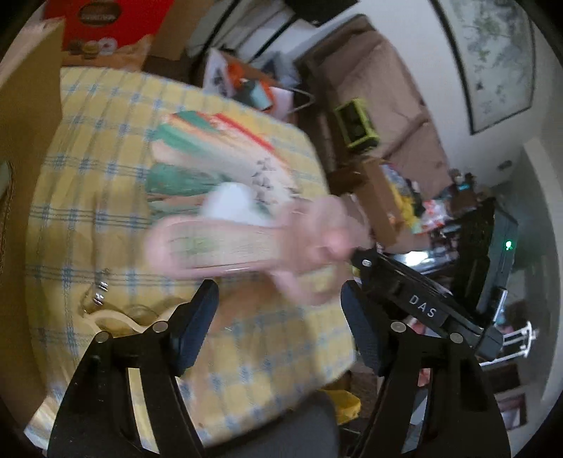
The cream-coloured clip at x=117, y=316 lies at roughly 11.5 cm from the camera.
The small beaded hook at x=100, y=294 lies at roughly 11.5 cm from the camera.
The spot at pixel x=189, y=353 lies at roughly 6.8 cm from the camera.
The spot at pixel x=377, y=260 lies at roughly 16.0 cm from the camera.
The spot at pixel x=193, y=309 lies at roughly 8.2 cm from the camera.
The spot at pixel x=311, y=91 lies at roughly 70.3 cm from the camera.
Of the spot at pixel x=252, y=373 and the spot at pixel x=439, y=330, the camera is closer to the spot at pixel x=439, y=330.
